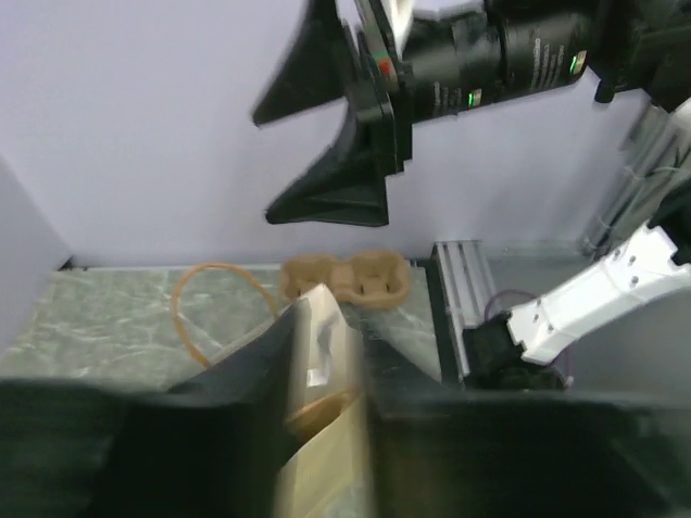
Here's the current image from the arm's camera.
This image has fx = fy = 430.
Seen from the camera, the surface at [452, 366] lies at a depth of 9 cm.
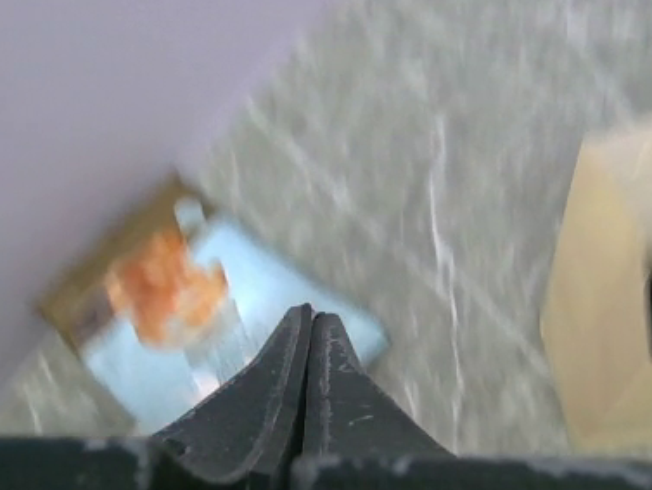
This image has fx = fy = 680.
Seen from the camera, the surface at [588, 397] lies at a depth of 42 cm.
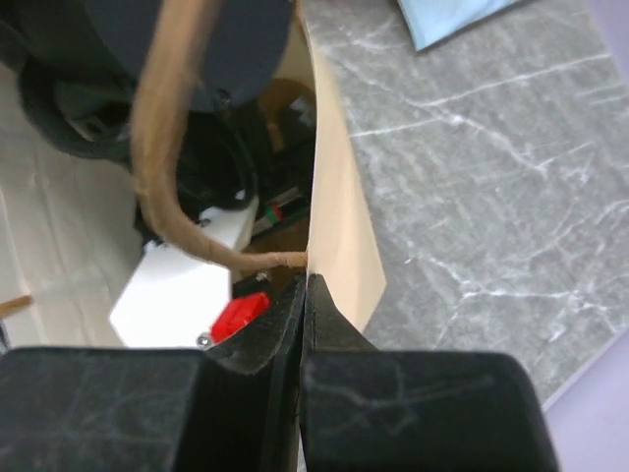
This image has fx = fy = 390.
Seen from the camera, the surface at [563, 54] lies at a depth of 52 cm.
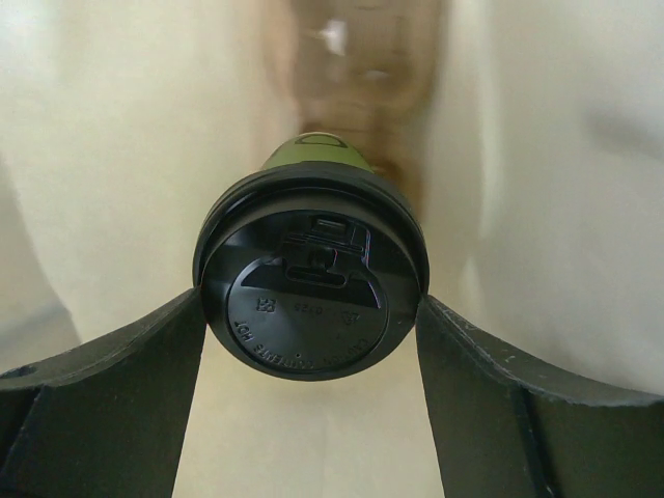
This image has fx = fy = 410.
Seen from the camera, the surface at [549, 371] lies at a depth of 8 cm.
